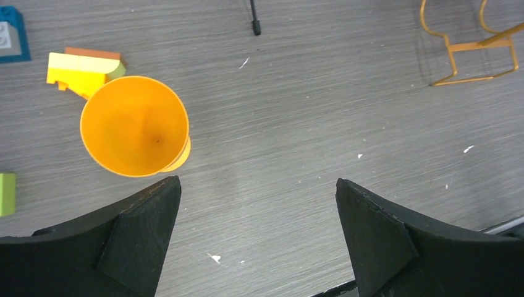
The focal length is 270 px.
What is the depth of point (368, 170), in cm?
44.7
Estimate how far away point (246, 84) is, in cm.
41.2
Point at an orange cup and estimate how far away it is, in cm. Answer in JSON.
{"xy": [133, 119], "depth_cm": 28.7}
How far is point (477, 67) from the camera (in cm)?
52.2
